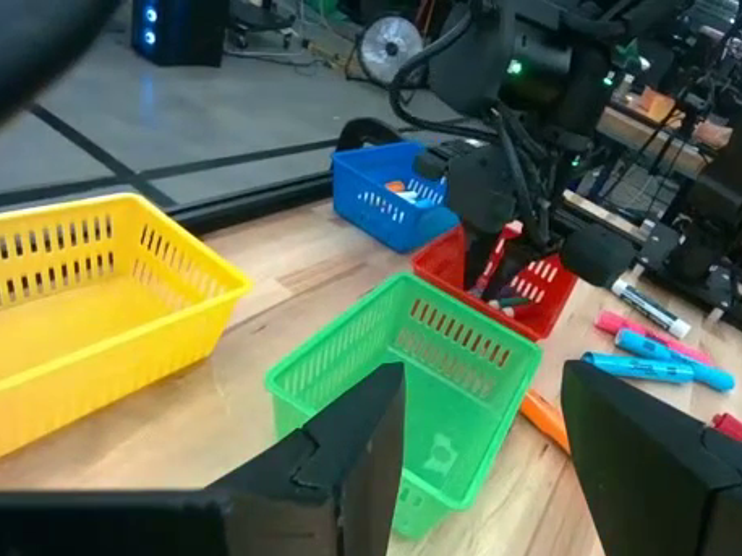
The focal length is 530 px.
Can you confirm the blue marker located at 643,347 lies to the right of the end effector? yes
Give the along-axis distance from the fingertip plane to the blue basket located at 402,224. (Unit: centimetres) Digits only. 38.0
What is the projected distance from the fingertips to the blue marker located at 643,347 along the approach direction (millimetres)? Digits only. 354
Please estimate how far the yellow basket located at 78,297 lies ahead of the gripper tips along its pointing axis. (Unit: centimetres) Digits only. 19.8
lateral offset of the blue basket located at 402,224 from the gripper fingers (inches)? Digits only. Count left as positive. 1.8
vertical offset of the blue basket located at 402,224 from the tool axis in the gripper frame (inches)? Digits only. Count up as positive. -1.9
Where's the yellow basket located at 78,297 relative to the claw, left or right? left
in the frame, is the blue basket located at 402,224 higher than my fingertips yes
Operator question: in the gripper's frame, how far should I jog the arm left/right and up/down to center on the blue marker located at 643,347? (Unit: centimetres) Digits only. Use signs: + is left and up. [-18.1, -15.9]
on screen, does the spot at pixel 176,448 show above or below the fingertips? below
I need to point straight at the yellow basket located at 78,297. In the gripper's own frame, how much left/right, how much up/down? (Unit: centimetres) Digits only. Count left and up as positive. [23.0, -5.2]
